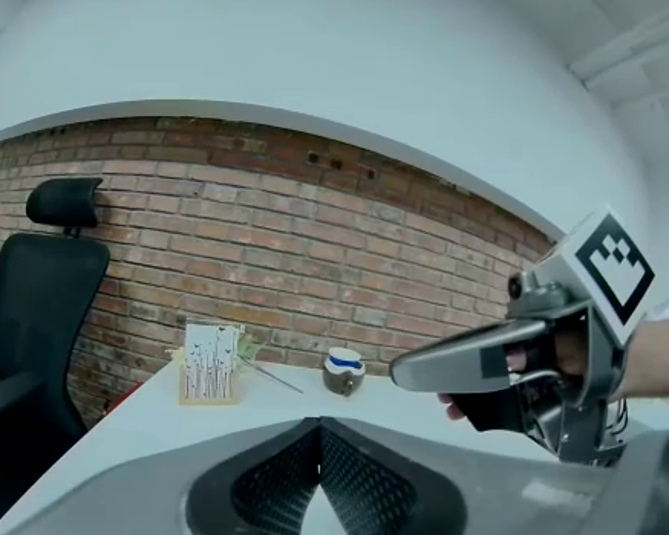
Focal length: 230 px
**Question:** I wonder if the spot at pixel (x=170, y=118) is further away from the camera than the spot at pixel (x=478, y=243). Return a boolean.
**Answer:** false

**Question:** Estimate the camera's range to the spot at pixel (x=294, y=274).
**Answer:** 0.703 metres

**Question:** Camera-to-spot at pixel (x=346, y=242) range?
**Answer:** 0.738 metres

